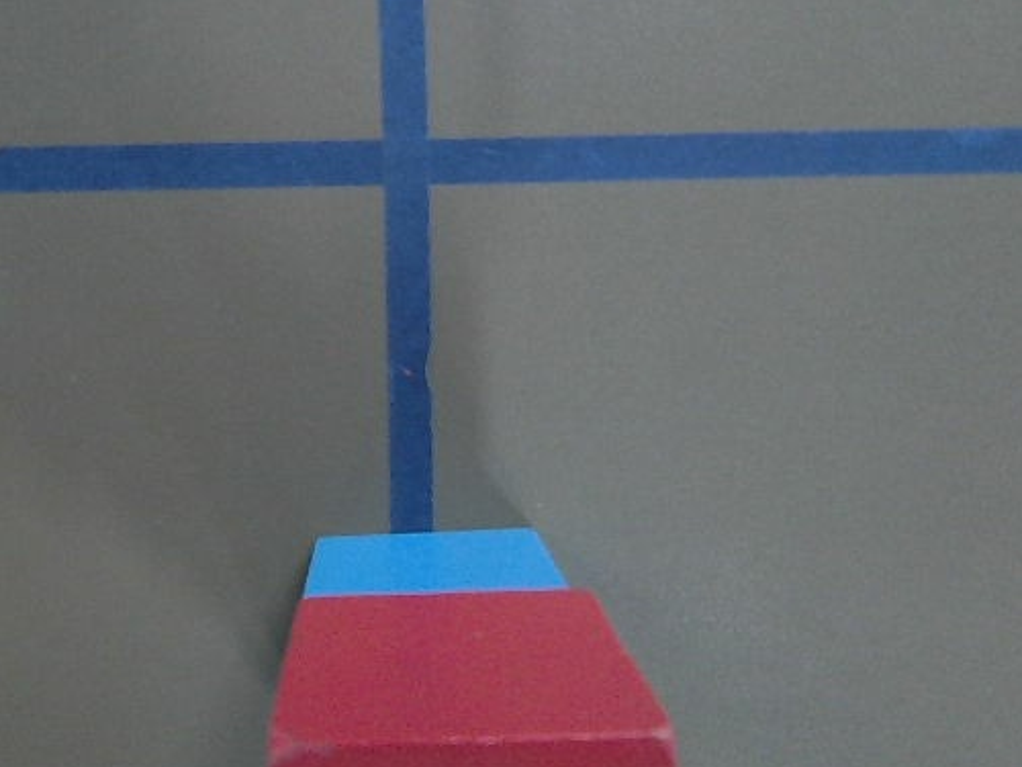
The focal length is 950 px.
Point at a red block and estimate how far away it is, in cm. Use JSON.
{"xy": [438, 700], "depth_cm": 12.7}
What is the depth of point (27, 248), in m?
0.212
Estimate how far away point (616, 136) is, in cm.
21.1
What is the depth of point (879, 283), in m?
0.213
